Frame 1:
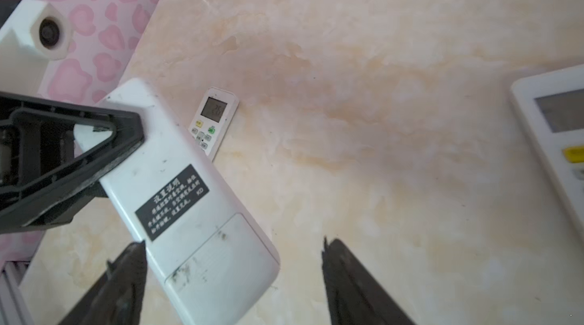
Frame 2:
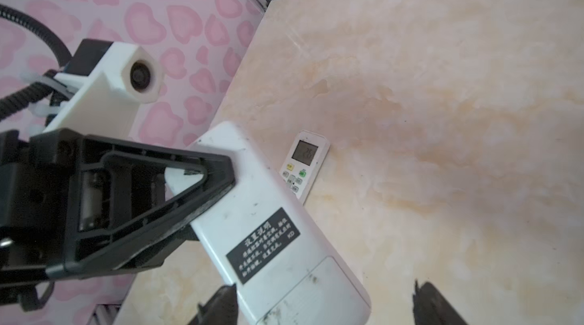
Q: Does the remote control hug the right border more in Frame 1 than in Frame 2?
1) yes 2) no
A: 2
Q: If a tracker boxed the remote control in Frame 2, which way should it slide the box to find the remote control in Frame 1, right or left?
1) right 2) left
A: 2
